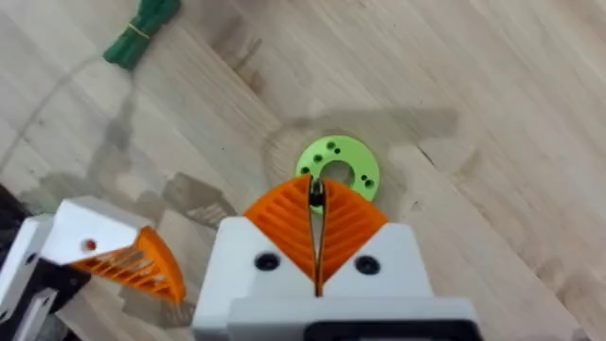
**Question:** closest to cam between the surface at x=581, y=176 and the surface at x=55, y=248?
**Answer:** the surface at x=55, y=248

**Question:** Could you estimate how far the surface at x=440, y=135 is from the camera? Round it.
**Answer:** approximately 0.38 m

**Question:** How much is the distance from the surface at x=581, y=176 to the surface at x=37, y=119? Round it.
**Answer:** approximately 0.61 m

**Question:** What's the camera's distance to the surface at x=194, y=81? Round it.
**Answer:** approximately 0.38 m

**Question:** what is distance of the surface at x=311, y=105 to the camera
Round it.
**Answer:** approximately 0.38 m

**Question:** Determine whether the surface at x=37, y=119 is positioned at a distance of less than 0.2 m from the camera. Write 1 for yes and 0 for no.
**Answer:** 0

